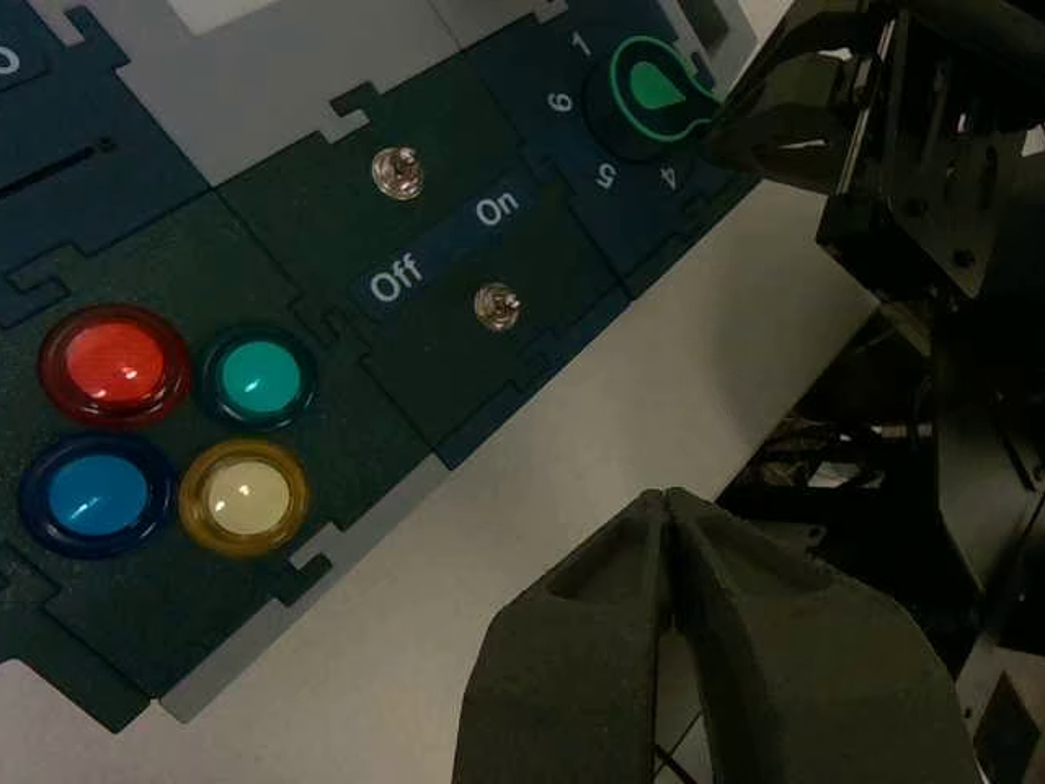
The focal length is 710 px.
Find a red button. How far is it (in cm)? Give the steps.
Pixel: (113, 358)
Endpoints: (114, 306), (114, 427)
Apparent size = 427 - 306 = 121 px
Actual size ≈ 3.2 cm
Depth = focal length * actual size / apparent size = 710 * 3.2 / 121 = 18.8 cm
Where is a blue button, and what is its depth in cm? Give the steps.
Pixel: (98, 489)
Endpoints: (98, 454), (98, 534)
Apparent size = 534 - 454 = 80 px
Actual size ≈ 2.0 cm
Depth = focal length * actual size / apparent size = 710 * 2.0 / 80 = 17.8 cm
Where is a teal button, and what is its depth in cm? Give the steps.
Pixel: (262, 374)
Endpoints: (262, 342), (262, 414)
Apparent size = 414 - 342 = 72 px
Actual size ≈ 2.0 cm
Depth = focal length * actual size / apparent size = 710 * 2.0 / 72 = 19.7 cm
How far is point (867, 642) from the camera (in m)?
0.08
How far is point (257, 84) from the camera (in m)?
0.21
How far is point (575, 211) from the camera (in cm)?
27.2
